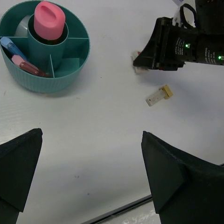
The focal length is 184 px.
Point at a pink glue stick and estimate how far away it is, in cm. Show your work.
Location: (49, 18)
Edge pixels: (34, 17), (63, 25)
Size in pixels = √((63 − 34)² + (25 − 17)²) = 30 px
Actual size ≈ 4.0 cm
Depth = focal length × actual size / size in pixels = 184 × 4.0 / 30 = 24.5 cm
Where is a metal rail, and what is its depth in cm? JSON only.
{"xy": [145, 203], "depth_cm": 38.3}
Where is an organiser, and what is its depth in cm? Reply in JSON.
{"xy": [49, 84], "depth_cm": 30.6}
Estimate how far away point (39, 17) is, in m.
0.24
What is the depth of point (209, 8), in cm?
25.3
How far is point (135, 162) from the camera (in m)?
0.40
